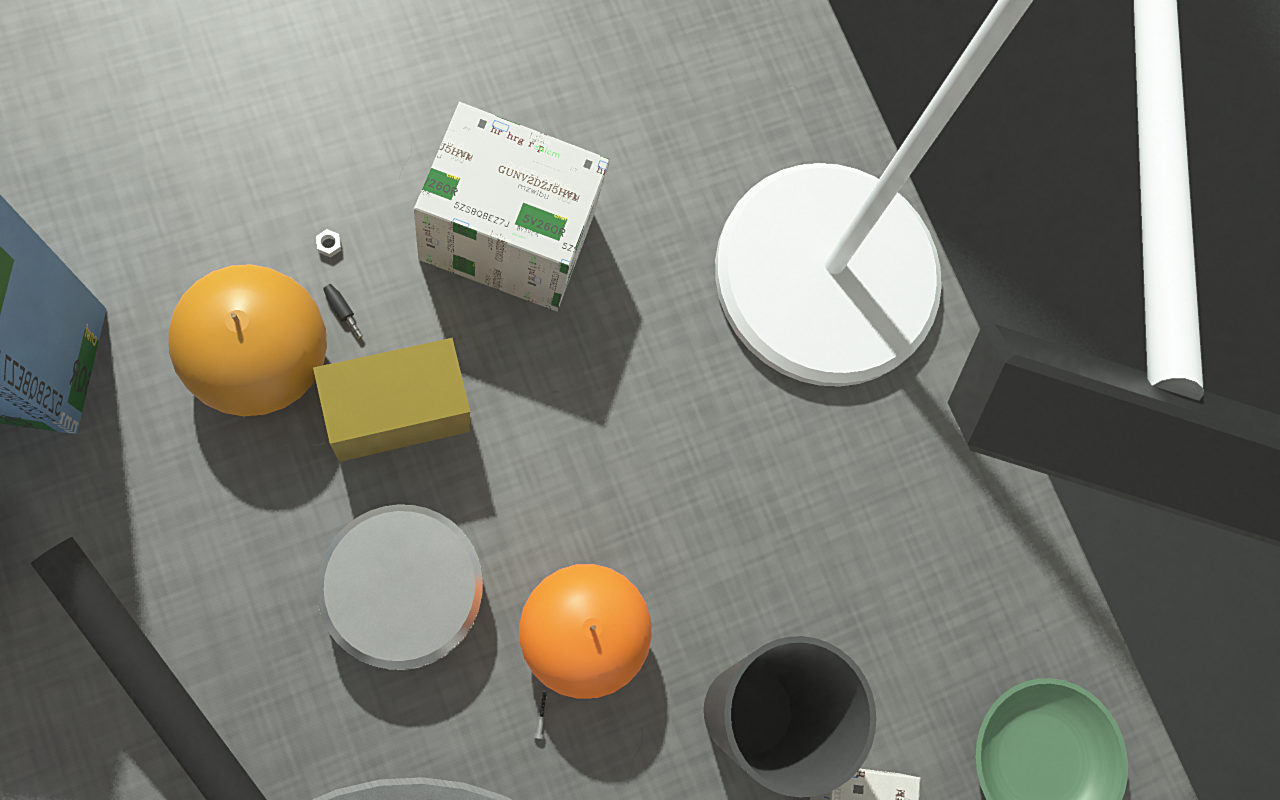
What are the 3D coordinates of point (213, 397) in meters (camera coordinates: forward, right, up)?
(0.628, -0.217, 0.001)

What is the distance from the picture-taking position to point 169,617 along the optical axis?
2.134 ft

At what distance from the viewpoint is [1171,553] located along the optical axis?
5.276ft

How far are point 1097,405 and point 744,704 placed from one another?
0.438m

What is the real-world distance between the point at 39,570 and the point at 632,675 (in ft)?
0.954

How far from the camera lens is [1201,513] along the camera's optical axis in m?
0.286

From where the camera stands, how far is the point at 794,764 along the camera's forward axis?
0.629m

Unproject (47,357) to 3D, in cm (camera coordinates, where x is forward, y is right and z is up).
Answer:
(60.4, -29.0, 2.1)

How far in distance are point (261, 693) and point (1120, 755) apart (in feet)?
1.548

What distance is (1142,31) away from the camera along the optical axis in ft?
1.178

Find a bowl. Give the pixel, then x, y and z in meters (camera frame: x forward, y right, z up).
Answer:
(1050, 745), at (0.699, 0.233, -0.196)

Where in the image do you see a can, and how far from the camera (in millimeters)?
(399, 587), 637 millimeters

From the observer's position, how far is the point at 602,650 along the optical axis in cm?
61.7

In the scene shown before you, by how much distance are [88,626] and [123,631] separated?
16mm

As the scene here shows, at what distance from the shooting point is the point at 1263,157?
1765 millimetres

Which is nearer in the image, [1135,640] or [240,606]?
[240,606]

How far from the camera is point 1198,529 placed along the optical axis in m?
1.621

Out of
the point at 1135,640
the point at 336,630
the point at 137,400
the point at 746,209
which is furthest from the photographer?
the point at 1135,640

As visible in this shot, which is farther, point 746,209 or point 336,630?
point 746,209
